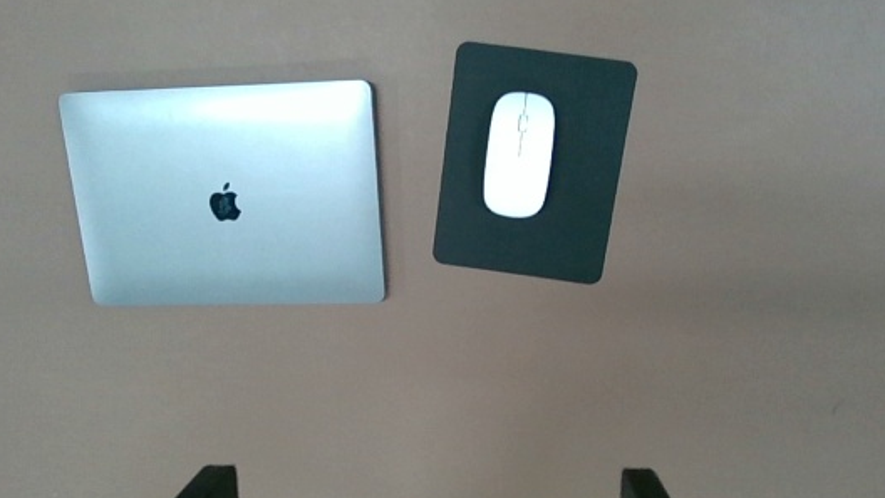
the mouse at pixel (x=522, y=121) length: 0.11 meters
distance camera to the silver laptop at pixel (x=220, y=193): 0.62 meters
viewer distance to the mouse at pixel (x=522, y=121): 0.58 meters
